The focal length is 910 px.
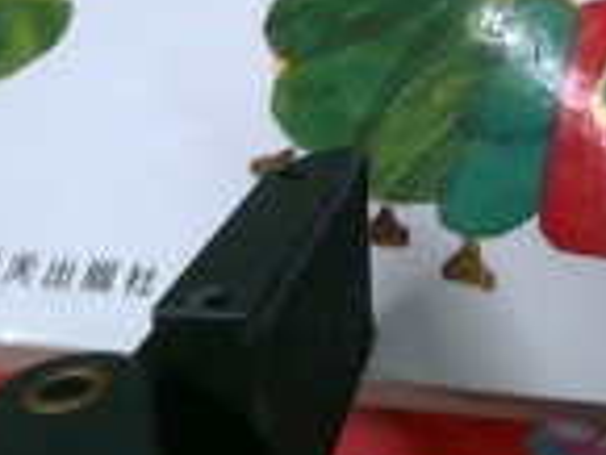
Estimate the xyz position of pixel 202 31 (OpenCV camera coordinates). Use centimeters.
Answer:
(-1.3, -2.7, 12.9)

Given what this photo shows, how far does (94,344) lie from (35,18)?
0.057m

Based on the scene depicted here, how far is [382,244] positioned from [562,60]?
0.033m

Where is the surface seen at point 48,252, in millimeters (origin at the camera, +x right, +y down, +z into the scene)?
(-27, 2, 112)

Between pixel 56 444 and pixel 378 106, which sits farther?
pixel 378 106

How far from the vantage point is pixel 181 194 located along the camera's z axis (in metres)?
0.111

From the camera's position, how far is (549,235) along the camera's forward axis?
10.2 cm

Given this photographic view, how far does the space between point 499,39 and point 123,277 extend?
2.11 inches

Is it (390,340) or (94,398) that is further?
(390,340)

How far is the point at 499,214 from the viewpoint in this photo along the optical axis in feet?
0.327

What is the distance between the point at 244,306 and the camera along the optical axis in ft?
0.221

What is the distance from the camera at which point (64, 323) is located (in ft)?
0.351

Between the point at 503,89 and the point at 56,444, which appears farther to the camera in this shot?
the point at 503,89

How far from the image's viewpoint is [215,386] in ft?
0.224

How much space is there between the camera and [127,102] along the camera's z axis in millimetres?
123

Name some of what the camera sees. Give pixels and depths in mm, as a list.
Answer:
- white book (273, 64): 122 mm

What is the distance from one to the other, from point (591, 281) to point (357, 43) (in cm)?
4.4

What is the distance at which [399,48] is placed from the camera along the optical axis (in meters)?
0.118
